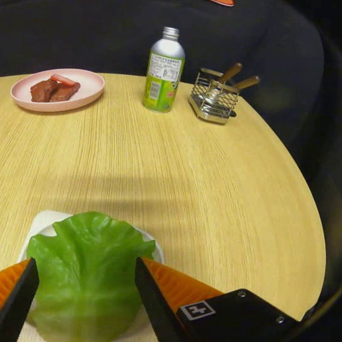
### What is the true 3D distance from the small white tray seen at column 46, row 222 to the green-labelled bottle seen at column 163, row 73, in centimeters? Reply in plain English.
Straight-line distance, the small white tray seen at column 46, row 222 to the green-labelled bottle seen at column 163, row 73: 32.0 cm.

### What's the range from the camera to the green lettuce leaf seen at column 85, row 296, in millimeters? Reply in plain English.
Relative to the camera, the green lettuce leaf seen at column 85, row 296 sits at a depth of 114 mm.

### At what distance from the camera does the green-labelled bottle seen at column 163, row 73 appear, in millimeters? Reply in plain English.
The depth of the green-labelled bottle seen at column 163, row 73 is 320 mm.

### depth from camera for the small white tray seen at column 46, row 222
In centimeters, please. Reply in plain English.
The distance between the lens and the small white tray seen at column 46, row 222 is 17.8 cm.

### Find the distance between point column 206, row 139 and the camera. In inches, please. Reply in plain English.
Point column 206, row 139 sits 14.9 in from the camera.

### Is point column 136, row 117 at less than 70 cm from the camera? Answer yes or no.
yes

